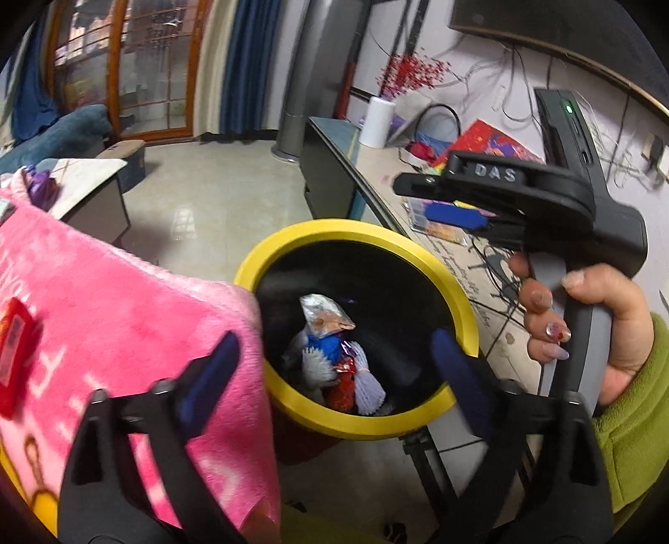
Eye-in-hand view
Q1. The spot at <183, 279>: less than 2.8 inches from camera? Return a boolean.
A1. False

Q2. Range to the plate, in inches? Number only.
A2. Not in frame.

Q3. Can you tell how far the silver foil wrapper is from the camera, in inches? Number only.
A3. 14.9

